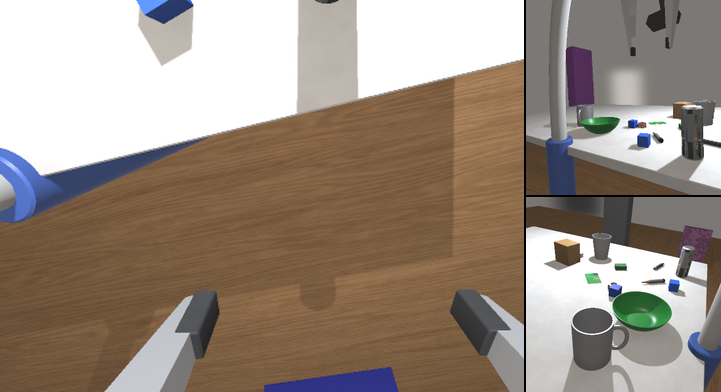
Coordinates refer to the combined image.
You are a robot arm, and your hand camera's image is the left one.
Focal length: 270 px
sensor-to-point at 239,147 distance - 1.05 metres
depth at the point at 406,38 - 0.27 metres
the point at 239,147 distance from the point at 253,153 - 0.05 metres
